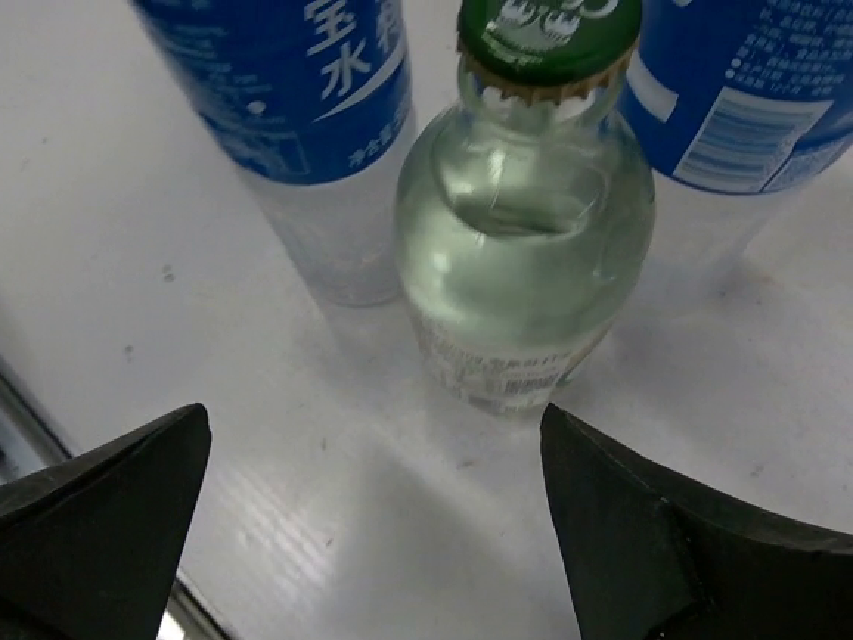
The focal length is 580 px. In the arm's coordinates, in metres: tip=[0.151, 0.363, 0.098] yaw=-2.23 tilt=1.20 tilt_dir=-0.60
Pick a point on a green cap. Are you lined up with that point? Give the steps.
Green cap: at (539, 44)
Spot straight below the gripper: (417, 467)
Offset right in the image ≈ 0.040 m
Offset up in the image ≈ 0.041 m
Image right, in the arm's axes = (cos(yaw), sin(yaw)) = (cos(-2.23), sin(-2.23)) = (-0.612, -0.790)
Image up, in the arm's axes = (-sin(yaw), cos(yaw)) = (0.790, -0.612)
Move = offset right × image right + offset up × image up = 0.040 × (-0.612, -0.790) + 0.041 × (0.790, -0.612) = (0.008, -0.057) m
Target = tip + move = (0.151, 0.363) + (0.008, -0.057) = (0.159, 0.306) m
Distance to move = √(0.008² + (-0.057)²) = 0.058 m
Lined up (within 0.02 m)? 0.058 ≥ 0.02, so no
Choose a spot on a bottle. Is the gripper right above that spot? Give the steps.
Bottle: at (523, 207)
Spot straight below the gripper: (417, 467)
Offset right in the image ≈ 0.038 m
Offset up in the image ≈ 0.034 m
Image right, in the arm's axes = (cos(yaw), sin(yaw)) = (cos(-2.23), sin(-2.23)) = (-0.612, -0.790)
Image up, in the arm's axes = (-sin(yaw), cos(yaw)) = (0.790, -0.612)
Move = offset right × image right + offset up × image up = 0.038 × (-0.612, -0.790) + 0.034 × (0.790, -0.612) = (0.004, -0.051) m
Target = tip + move = (0.151, 0.363) + (0.004, -0.051) = (0.155, 0.312) m
Distance to move = √(0.004² + (-0.051)²) = 0.051 m
Lined up (within 0.02 m)? 0.051 ≥ 0.02, so no
